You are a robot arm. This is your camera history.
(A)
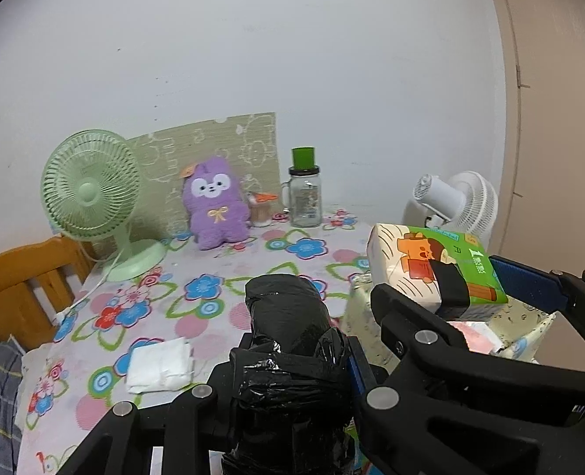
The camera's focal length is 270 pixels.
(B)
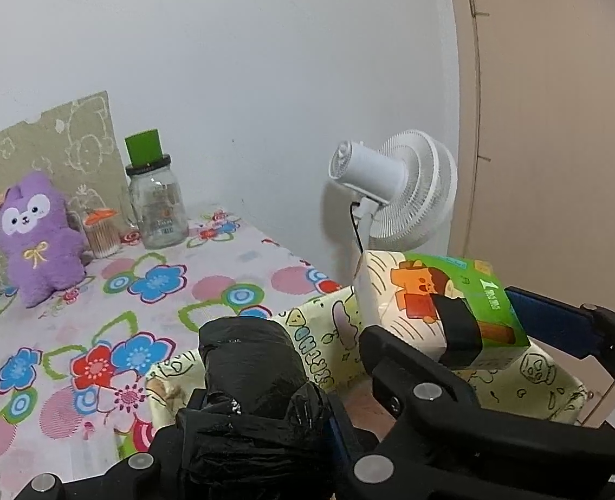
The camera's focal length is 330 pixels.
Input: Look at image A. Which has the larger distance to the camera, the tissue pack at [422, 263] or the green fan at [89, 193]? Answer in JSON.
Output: {"value": "green fan"}
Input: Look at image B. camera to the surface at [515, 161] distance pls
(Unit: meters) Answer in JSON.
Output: {"value_m": 0.90}
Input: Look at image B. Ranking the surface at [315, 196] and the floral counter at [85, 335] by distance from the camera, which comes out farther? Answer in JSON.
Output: {"value": "surface at [315, 196]"}
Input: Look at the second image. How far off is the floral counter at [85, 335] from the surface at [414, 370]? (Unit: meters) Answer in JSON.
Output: {"value_m": 0.38}
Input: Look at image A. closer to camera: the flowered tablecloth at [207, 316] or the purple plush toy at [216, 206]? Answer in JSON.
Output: {"value": "flowered tablecloth"}
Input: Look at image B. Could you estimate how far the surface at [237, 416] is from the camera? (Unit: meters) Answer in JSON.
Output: {"value_m": 0.08}
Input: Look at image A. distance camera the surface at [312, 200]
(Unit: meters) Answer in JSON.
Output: {"value_m": 0.63}
